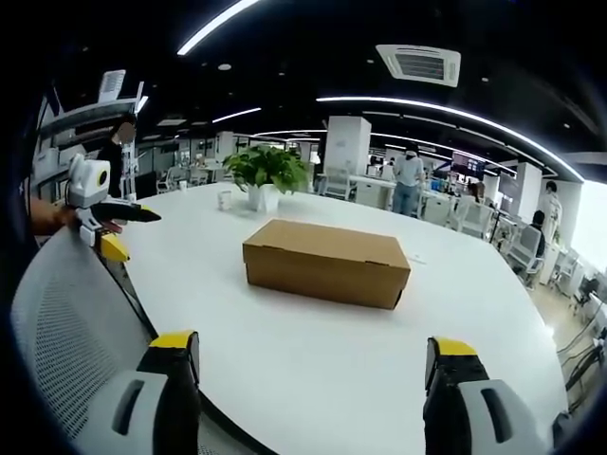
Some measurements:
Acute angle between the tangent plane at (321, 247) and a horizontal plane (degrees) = 1
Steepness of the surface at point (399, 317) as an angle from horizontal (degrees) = 0
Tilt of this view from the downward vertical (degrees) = 71
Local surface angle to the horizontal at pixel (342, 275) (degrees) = 89
